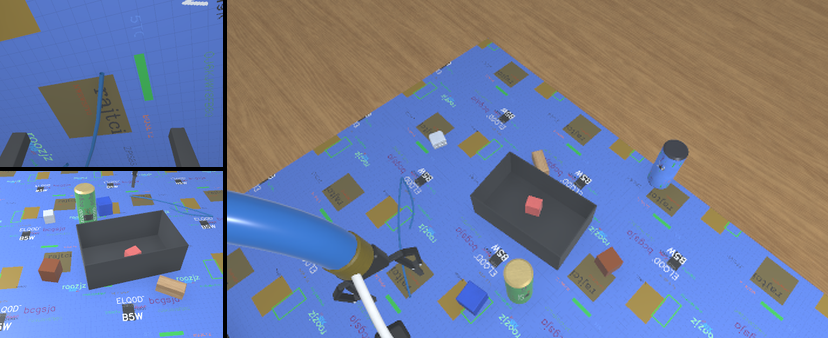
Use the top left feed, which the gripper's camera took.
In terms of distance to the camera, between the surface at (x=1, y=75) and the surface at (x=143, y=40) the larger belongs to the surface at (x=1, y=75).
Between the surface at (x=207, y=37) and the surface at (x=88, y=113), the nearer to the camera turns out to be the surface at (x=207, y=37).
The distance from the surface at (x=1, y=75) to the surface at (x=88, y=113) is 3.4 inches.
